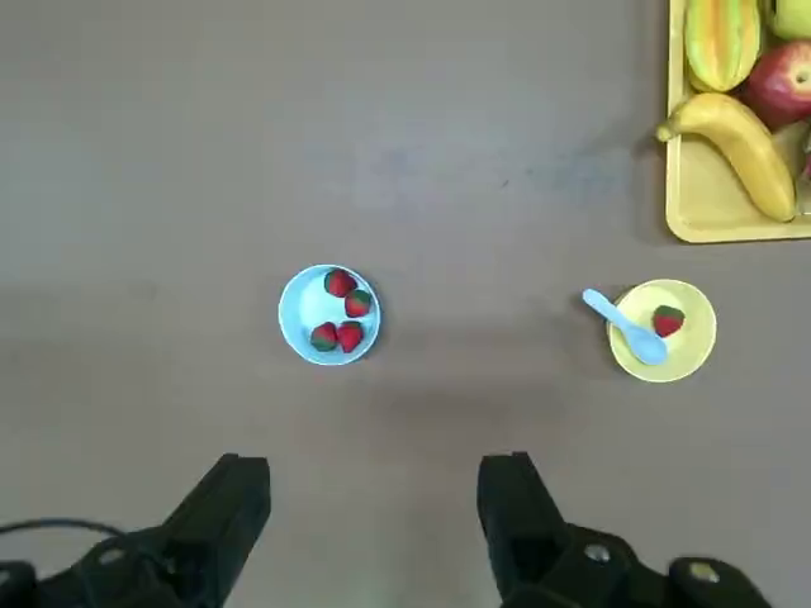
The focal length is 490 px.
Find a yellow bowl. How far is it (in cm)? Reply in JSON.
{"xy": [691, 360], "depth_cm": 55.8}
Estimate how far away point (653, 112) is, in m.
0.558
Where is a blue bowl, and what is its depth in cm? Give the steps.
Pixel: (297, 316)
Endpoints: (330, 265), (330, 365)
Size in pixels = 365 - 265 = 100 px
Actual size: about 11.9 cm
Depth = focal length * actual size / size in pixels = 490 * 11.9 / 100 = 58.3 cm
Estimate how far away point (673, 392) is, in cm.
60.8
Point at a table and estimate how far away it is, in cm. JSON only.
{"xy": [431, 228], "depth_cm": 59.4}
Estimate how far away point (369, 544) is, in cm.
66.7
